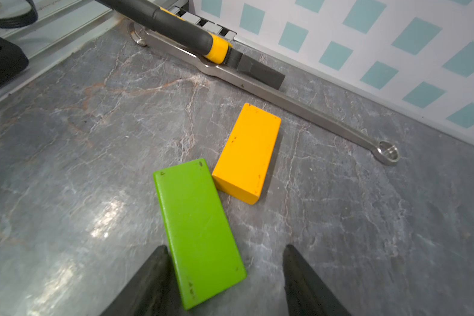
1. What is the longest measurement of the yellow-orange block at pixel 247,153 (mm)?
62 millimeters.
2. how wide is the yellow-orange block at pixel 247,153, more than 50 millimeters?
No.
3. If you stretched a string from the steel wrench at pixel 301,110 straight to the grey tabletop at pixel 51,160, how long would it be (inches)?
6.8 inches.
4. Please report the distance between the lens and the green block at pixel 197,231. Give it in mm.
96 millimeters.
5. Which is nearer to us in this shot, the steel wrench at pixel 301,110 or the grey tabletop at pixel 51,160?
The grey tabletop.
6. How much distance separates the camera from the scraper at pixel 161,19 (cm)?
14.9 centimeters.
